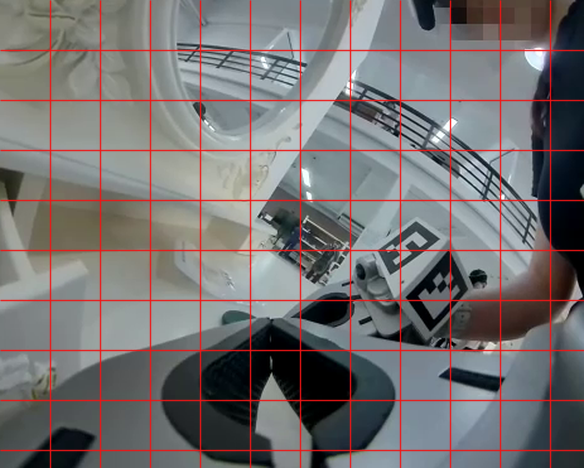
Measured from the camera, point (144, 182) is 4.7 in away.
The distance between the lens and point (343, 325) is 6.8 in.
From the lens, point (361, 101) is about 109.6 in away.
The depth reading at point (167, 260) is 8.5 in.
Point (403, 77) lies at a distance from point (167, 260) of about 189.1 in.
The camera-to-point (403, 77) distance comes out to 114.9 in.
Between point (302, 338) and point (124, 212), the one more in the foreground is point (302, 338).
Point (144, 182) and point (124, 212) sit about 6.5 in from each other.
